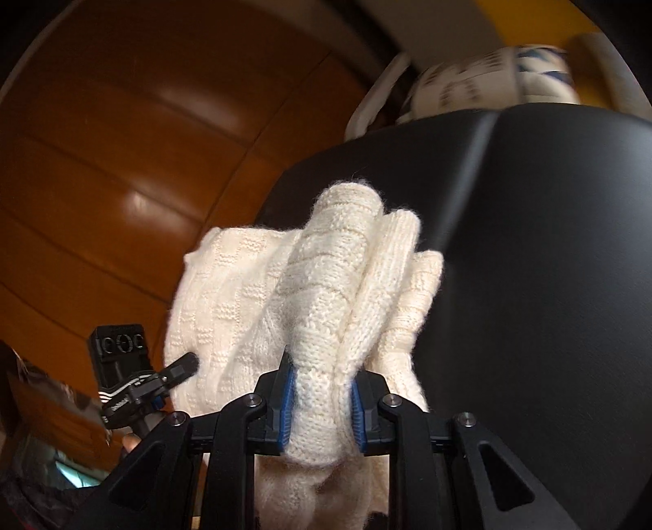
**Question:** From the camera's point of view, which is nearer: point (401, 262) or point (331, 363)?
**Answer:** point (331, 363)

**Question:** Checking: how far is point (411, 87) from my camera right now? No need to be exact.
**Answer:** approx. 590 mm

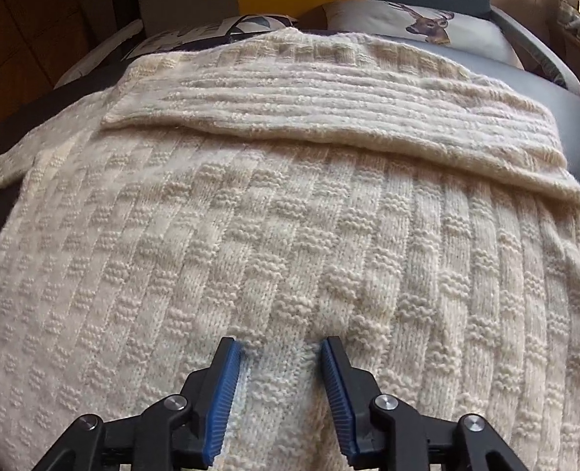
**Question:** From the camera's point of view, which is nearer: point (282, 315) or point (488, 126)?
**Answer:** point (282, 315)

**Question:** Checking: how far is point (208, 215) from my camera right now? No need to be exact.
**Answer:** approx. 157 mm

